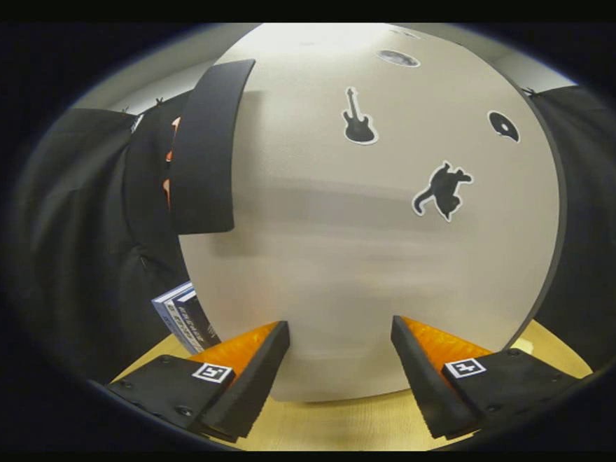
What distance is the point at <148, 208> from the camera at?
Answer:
83.5 centimeters
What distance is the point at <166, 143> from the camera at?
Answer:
80.7 centimeters
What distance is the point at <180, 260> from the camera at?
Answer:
90.0 centimeters
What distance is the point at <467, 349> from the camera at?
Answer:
8.0 centimeters
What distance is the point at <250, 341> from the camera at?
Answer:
12.2 centimeters
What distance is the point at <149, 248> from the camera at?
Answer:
85.4 centimeters
